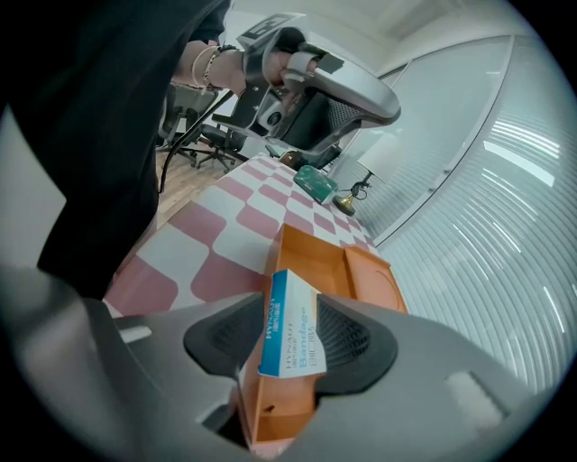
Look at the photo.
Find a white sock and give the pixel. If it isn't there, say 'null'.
null
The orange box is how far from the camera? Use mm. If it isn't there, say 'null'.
Looking through the camera, the orange box is about 250 millimeters away.
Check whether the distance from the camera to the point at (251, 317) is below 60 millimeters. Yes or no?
No
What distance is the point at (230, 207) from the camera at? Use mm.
The distance between the lens and the point at (230, 207) is 247 millimeters.
